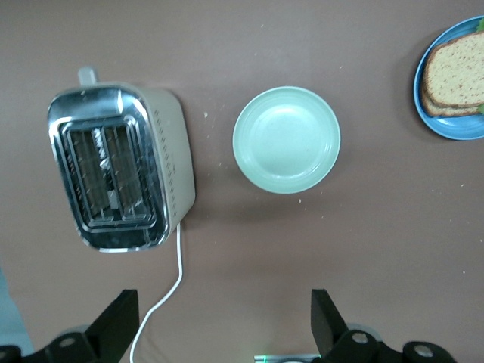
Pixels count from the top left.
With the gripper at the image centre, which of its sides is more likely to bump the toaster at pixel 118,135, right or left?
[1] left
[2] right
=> 1
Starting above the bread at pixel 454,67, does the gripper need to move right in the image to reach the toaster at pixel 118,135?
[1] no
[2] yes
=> 1
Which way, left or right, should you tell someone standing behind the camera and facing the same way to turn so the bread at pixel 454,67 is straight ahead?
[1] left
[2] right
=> 2
